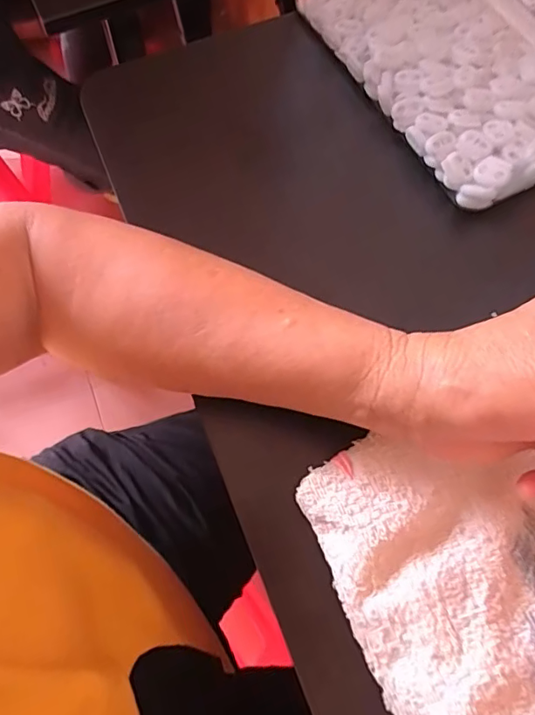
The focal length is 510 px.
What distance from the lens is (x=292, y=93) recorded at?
0.401 m

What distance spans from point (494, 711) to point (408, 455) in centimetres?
10.9

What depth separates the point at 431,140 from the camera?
0.344m

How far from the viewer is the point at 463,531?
0.894 feet

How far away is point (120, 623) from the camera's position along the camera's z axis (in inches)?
10.77

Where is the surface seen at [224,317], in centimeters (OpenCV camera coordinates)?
(-2.2, -2.1, 24.9)

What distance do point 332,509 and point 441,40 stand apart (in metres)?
0.350

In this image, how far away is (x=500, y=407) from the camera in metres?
0.212

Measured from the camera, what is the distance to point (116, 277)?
0.834 ft

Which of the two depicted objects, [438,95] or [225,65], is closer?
[438,95]

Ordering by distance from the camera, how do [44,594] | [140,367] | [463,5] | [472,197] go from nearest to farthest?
[44,594]
[140,367]
[472,197]
[463,5]

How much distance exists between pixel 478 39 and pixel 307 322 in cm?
29.7

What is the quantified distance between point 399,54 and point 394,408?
29.1 cm

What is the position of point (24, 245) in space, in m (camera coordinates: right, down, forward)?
(-0.131, -0.061, 0.257)

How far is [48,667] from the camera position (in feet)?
0.702

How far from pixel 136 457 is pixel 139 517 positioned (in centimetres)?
5.1

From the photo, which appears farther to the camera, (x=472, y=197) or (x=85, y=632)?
(x=472, y=197)

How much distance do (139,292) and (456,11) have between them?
14.09 inches

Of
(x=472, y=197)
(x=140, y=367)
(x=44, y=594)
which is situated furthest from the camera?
(x=472, y=197)

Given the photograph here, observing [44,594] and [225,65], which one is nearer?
[44,594]

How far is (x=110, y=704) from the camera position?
0.229 m

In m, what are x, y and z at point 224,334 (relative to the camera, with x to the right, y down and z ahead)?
(-0.022, -0.013, 0.248)

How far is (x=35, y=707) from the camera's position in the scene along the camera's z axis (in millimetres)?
202
